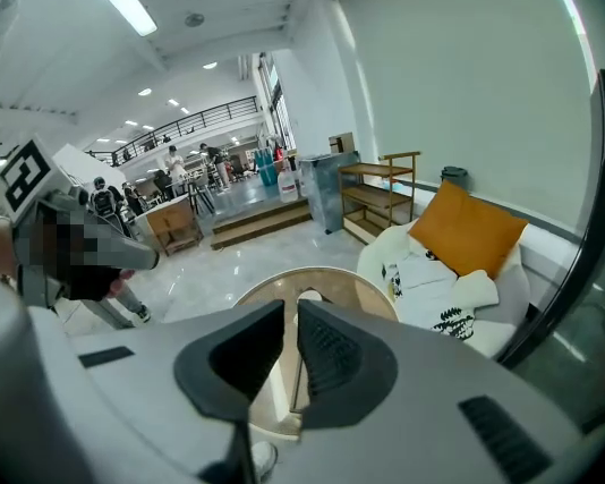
Query: What's farther from the viewpoint: the spot at (x=373, y=247) or the spot at (x=275, y=196)?
Result: the spot at (x=275, y=196)
Query: closest to cam between the spot at (x=247, y=253) and the spot at (x=188, y=246)?
Result: the spot at (x=247, y=253)
Query: From this vantage point, how far off is the spot at (x=249, y=231)?
Result: 2.17 m
Query: Is the spot at (x=258, y=231) less than 4 m out from the lens? (Y/N)
Result: Y
Query: What is the distance between the camera and the spot at (x=256, y=280)?
Result: 1.47 m
